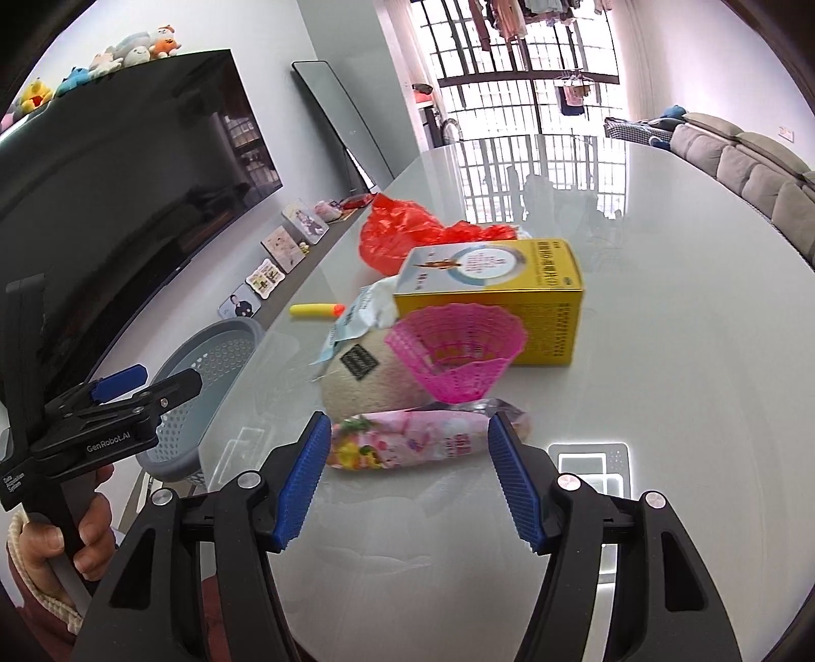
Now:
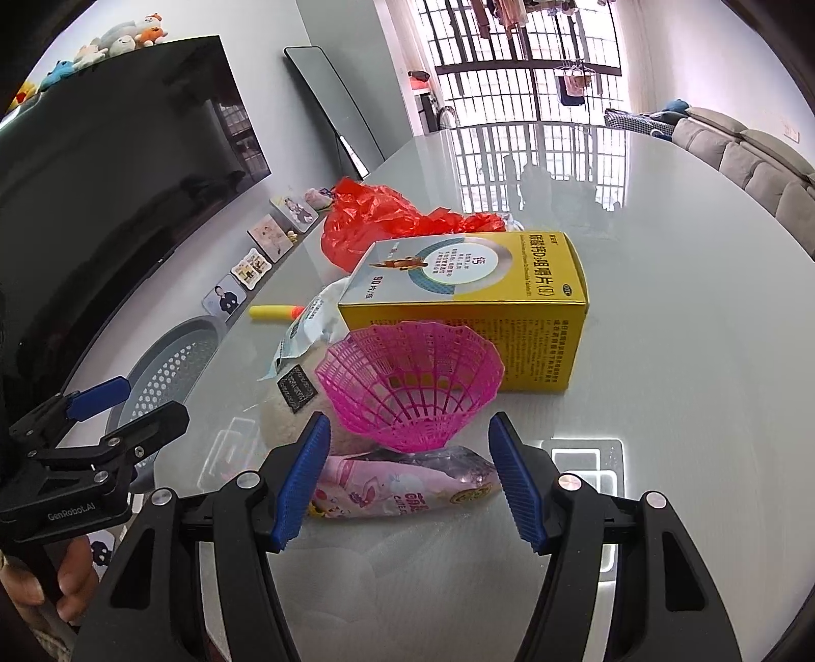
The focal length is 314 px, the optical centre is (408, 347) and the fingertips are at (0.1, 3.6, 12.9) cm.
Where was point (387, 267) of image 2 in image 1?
[429, 267]
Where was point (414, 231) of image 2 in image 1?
[440, 240]
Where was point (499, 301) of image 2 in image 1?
[518, 289]
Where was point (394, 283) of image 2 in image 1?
[436, 279]
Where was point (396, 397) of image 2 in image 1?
[444, 363]
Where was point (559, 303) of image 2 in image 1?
[562, 290]
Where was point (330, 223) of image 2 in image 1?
[367, 233]
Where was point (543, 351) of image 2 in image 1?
[551, 329]
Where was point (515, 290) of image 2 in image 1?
[529, 282]
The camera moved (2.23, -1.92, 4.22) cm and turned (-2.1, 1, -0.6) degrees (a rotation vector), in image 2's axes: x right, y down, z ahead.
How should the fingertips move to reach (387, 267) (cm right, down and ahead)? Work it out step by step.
Match in image 1: (429, 267)
Lens distortion: small
With the camera's turn undone = (429, 267) rotated by (2.1, -1, 0.6) degrees = (425, 255)
Disparity in x = 425 − 387 = 38 px
Pixels from centre = 425 − 408 = 17 px
Depth = (focal length × move right − pixels from centre × move ahead) / disparity = (314 × 2.23 − 17 × 4.22) / 38 = (700.22 − 71.74) / 38 = 628.48 / 38 = 16.5 cm
Right of the camera = (x − centre x) × depth / focal length = (387 − 408) × 16.5 / 314 = -1.1 cm
Down from the camera = (y − centre y) × depth / focal length = (267 − 347) × 16.5 / 314 = -4.2 cm
From the fingertips = (right, down, depth) − fingertips = (-1.1, -4.2, 16.5) − (0.1, 3.6, 12.9) = (-1.2, -7.8, 3.6) cm
Is that point where the fingertips would close? no
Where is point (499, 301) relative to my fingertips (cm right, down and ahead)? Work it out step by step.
Match in image 1: (518, 289)
Lens distortion: too large to triangulate
Depth ≈ 12.6 cm
Right of the camera ≈ 3.8 cm
Down from the camera ≈ -1.9 cm
From the fingertips = (right, down, depth) − fingertips = (3.8, -1.9, 12.6) − (0.1, 3.6, 12.9) = (3.7, -5.5, -0.3) cm
Is that point where the fingertips would close? no
